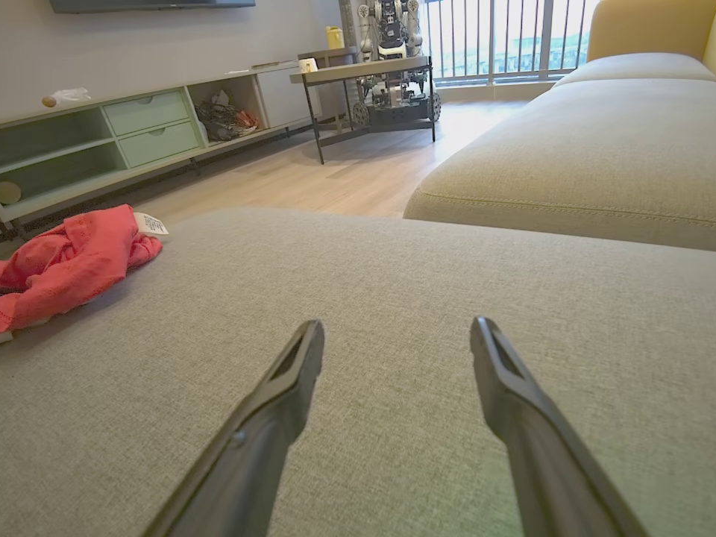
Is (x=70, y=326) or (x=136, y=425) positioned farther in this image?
(x=70, y=326)

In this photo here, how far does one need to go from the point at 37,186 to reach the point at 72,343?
6.309 ft

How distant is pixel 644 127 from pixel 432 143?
1.41 metres

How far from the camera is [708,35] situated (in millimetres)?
1385

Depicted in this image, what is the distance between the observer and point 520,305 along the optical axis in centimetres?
21.3

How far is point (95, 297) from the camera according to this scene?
32.8 cm

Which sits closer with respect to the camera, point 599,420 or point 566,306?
point 599,420

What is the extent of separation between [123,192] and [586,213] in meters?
2.26

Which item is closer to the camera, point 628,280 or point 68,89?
point 628,280

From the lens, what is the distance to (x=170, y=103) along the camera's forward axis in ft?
5.95

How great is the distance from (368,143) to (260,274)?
2.01 metres

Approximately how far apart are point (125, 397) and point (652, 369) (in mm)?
265

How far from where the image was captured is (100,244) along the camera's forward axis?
323 mm

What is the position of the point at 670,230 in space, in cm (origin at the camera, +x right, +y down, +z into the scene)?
(35.1, -4.2, 38.1)

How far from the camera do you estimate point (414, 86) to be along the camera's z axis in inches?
94.27

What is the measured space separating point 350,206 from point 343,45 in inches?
63.94

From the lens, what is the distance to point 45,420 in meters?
0.20

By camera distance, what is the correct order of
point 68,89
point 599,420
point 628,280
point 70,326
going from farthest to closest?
point 68,89, point 70,326, point 628,280, point 599,420

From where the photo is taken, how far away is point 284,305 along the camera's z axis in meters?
0.26

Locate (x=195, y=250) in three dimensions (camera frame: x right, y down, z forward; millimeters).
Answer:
(-161, -18, 383)

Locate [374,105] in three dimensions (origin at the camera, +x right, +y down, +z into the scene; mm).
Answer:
(112, -1053, 2367)

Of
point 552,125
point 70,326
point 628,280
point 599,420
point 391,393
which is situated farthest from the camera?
point 552,125

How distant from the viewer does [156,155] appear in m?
1.83
